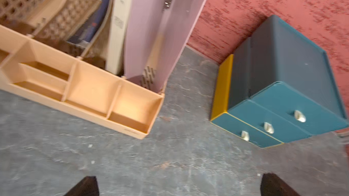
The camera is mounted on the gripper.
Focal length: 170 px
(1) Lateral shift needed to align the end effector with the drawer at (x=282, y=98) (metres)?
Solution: right by 0.192 metres
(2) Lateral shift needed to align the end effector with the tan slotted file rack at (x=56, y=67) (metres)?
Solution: left by 0.235 metres
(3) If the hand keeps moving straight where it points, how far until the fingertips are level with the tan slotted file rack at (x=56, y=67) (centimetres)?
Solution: approx. 24.3 centimetres
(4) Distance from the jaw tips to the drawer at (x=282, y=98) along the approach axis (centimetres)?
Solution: approx. 21.5 centimetres
